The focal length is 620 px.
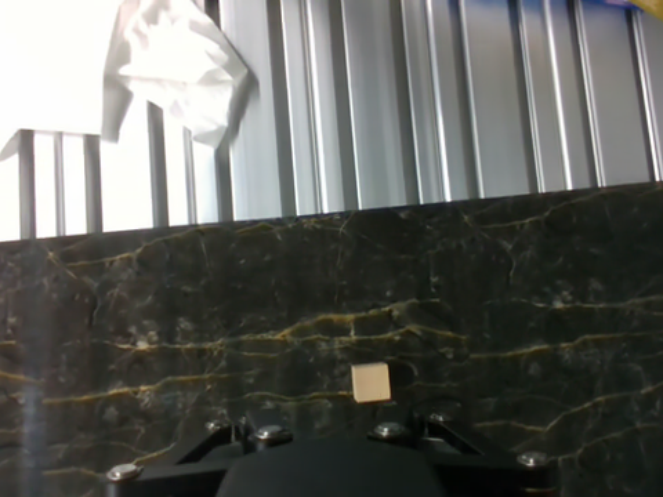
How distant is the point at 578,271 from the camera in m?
0.393

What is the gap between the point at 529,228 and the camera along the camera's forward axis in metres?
0.395

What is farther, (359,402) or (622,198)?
(622,198)

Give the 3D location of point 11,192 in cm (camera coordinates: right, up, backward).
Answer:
(-19.6, 3.4, -38.8)

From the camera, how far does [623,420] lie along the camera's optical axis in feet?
1.257

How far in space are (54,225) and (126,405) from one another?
11.8 centimetres

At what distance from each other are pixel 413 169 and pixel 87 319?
221 mm

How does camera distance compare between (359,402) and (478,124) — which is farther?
(478,124)

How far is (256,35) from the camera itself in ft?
1.330

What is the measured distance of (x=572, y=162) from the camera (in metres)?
0.402

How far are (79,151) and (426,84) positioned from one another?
224 millimetres

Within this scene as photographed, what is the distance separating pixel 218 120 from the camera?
0.390 metres

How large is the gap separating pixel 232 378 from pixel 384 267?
11.5 centimetres

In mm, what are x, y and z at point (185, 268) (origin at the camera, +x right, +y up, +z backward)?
(-90, -12, -385)

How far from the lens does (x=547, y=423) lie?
1.251 feet

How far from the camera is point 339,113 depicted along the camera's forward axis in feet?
1.317

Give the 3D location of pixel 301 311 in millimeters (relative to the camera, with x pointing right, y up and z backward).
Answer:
(-18, -39, -385)

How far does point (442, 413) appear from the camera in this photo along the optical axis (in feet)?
1.246

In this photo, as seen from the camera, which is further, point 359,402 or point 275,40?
point 275,40

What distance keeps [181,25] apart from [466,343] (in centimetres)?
26.7

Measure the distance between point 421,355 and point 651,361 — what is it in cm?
14.3
